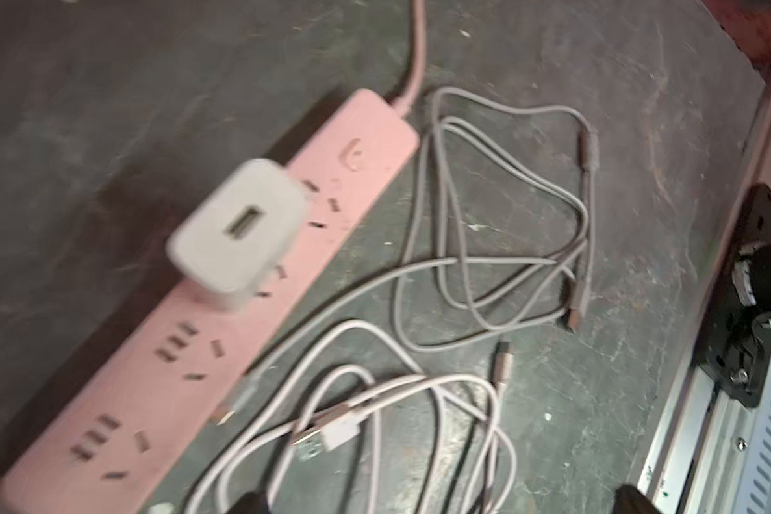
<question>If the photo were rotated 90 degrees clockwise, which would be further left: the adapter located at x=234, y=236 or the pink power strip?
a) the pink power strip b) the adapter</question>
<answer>a)</answer>
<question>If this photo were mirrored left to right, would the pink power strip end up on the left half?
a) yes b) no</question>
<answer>b)</answer>
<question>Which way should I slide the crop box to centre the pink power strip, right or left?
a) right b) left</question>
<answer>b)</answer>
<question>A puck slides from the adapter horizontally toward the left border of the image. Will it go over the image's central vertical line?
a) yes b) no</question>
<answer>b)</answer>
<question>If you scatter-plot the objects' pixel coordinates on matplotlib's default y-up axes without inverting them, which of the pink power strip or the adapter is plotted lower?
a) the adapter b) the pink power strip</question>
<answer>a)</answer>
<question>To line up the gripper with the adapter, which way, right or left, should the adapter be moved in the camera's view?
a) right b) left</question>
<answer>a)</answer>
